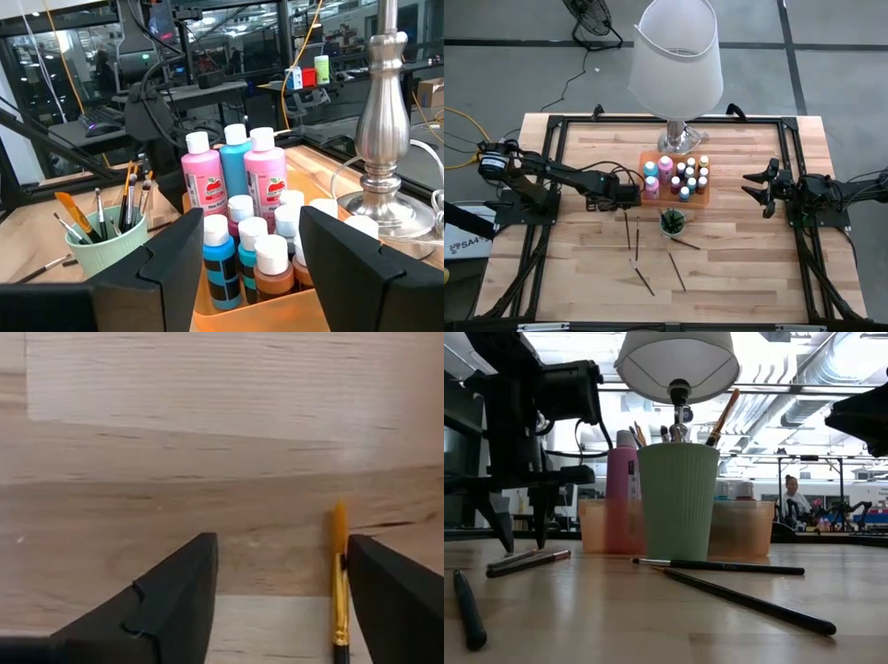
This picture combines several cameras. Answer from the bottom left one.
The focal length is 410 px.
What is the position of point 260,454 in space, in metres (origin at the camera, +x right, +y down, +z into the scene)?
(0.010, -0.011, 0.104)

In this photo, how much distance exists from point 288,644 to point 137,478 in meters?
0.065

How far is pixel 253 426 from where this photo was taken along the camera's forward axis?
0.333ft

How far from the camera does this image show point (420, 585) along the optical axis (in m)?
0.072

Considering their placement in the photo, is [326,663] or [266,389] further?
[326,663]

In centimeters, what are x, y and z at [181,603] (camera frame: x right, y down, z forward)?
(-0.7, 1.8, 7.0)

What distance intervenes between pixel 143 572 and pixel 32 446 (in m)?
0.042

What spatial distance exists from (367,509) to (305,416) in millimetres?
32

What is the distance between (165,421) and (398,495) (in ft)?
0.216

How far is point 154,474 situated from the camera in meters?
0.104

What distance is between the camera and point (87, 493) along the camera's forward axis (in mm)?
104

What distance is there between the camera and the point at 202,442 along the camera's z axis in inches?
4.02

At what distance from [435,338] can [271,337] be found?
42 mm

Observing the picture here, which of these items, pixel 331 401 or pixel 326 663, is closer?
pixel 331 401

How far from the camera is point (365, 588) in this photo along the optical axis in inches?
3.51

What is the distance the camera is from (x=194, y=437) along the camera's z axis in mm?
102

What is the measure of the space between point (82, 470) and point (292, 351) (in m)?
0.060

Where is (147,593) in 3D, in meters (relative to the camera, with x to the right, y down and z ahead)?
(-0.013, 0.016, 0.070)

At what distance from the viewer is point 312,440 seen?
0.103m

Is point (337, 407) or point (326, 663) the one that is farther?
point (326, 663)

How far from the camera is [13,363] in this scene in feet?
0.310
